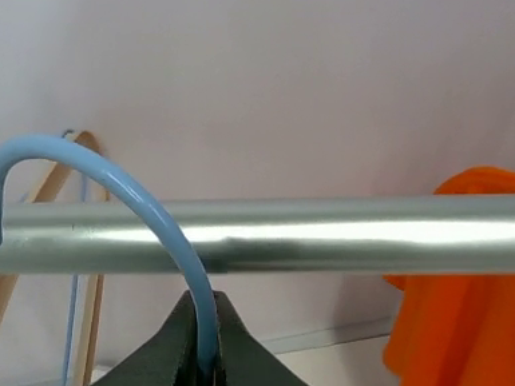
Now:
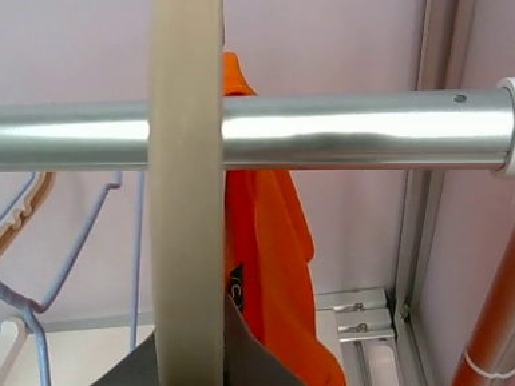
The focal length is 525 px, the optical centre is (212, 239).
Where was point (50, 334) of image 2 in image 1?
hidden
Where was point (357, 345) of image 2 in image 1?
hidden
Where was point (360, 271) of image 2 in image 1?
hidden
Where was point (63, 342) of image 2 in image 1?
out of view
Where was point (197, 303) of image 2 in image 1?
moved
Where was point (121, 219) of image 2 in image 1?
hidden
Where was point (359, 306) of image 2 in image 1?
hidden
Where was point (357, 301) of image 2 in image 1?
hidden
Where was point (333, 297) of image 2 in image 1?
hidden
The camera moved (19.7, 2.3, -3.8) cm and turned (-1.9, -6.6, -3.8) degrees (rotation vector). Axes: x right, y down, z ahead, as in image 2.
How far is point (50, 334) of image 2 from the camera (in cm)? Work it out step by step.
Match in image 1: hidden, so can't triangulate
Depth by eye ≈ 71.8 cm
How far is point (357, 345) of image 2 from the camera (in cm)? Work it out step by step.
Match in image 1: hidden, so can't triangulate
Depth by eye ≈ 62.9 cm
